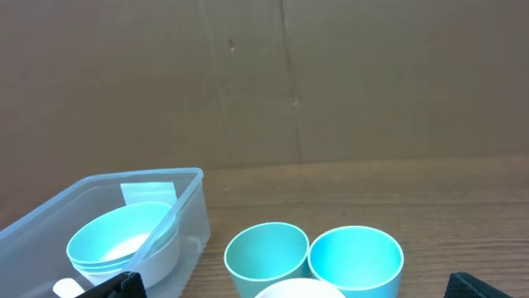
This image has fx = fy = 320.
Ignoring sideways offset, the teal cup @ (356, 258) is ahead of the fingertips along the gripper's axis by 164 mm.
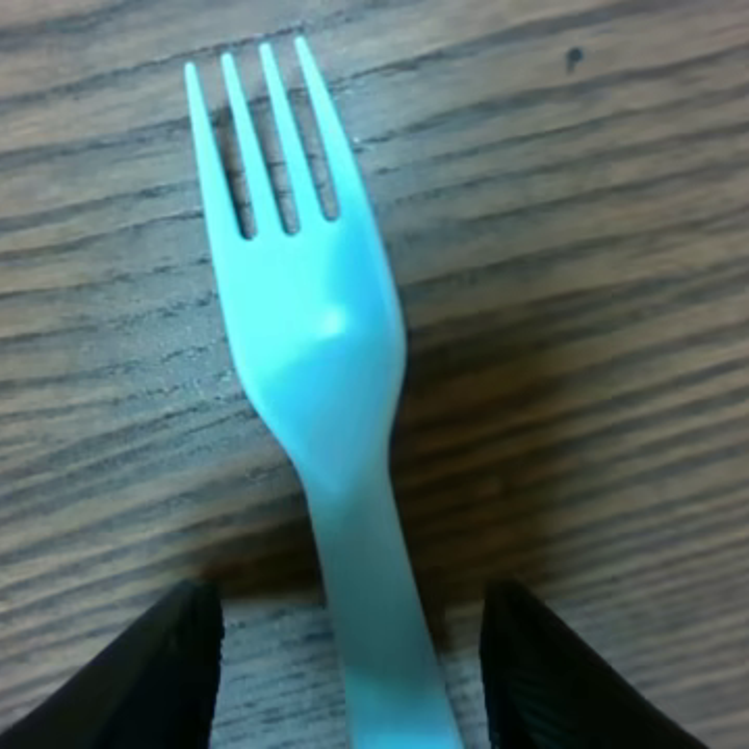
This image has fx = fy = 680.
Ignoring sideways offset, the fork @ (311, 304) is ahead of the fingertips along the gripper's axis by 21 mm.
